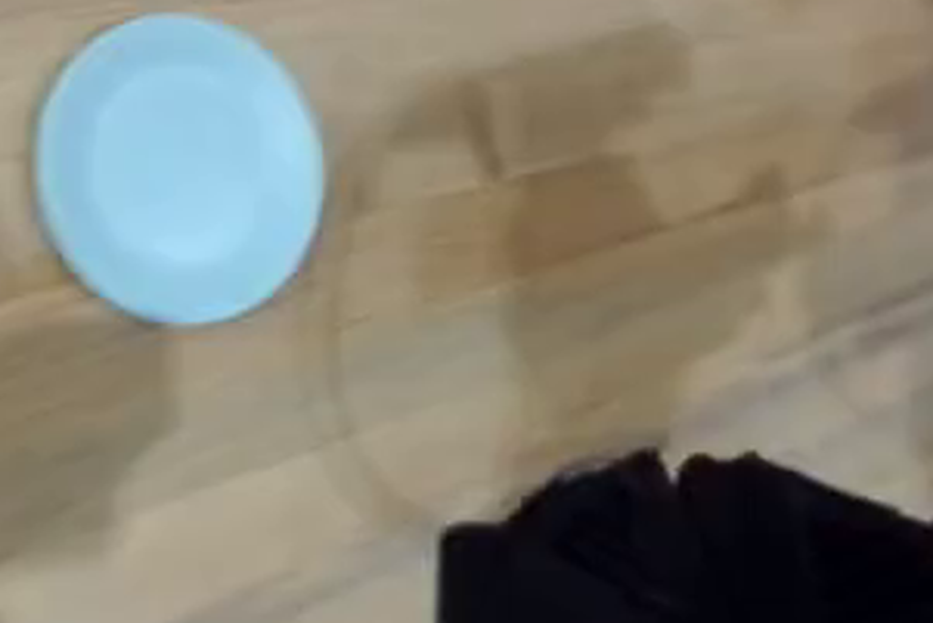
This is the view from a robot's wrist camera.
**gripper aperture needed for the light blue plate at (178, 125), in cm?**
11.4 centimetres.

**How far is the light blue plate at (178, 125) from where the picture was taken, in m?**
0.429 metres.

